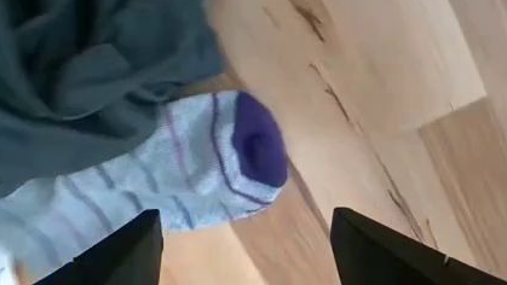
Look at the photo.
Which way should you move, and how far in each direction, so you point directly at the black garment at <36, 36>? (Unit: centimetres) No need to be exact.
left by 8 centimetres; up by 5 centimetres

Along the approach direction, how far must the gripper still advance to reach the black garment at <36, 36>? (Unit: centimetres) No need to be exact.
6 centimetres

